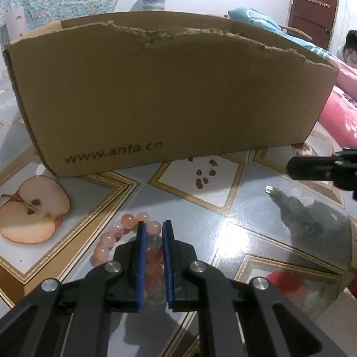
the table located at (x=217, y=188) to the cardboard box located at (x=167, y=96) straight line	78 mm
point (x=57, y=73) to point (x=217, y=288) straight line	122 mm
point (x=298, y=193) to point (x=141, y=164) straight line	143 mm
